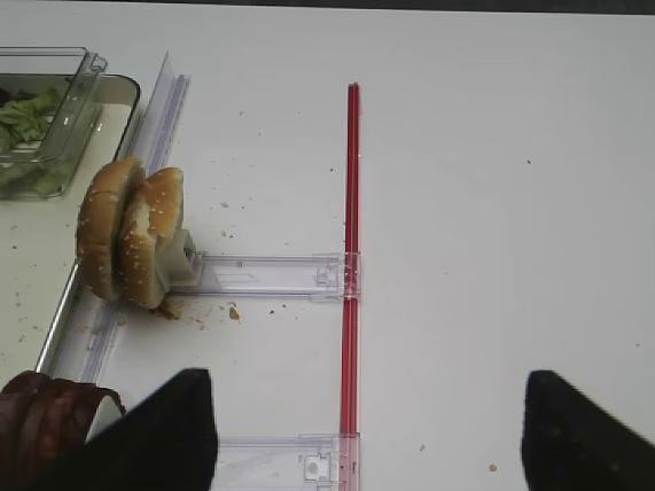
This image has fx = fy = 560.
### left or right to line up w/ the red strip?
left

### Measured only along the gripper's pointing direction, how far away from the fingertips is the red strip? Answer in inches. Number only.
9.5

